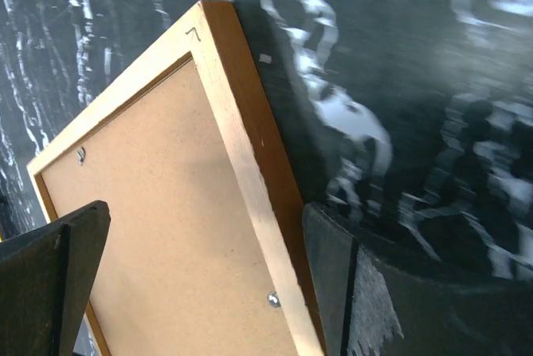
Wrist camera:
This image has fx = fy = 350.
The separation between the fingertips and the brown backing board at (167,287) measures 0.13 m.
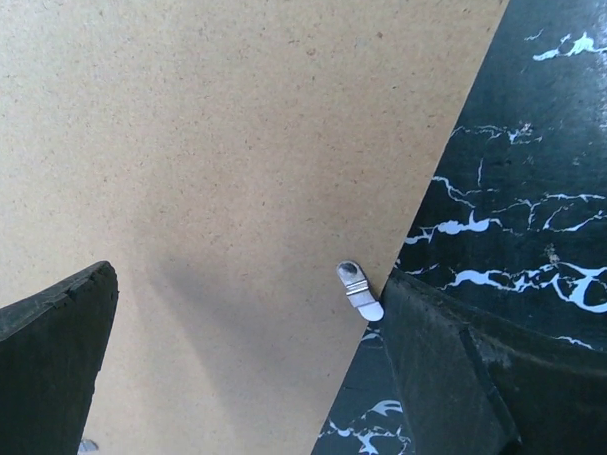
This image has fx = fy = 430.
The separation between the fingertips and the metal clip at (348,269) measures 0.04 m.
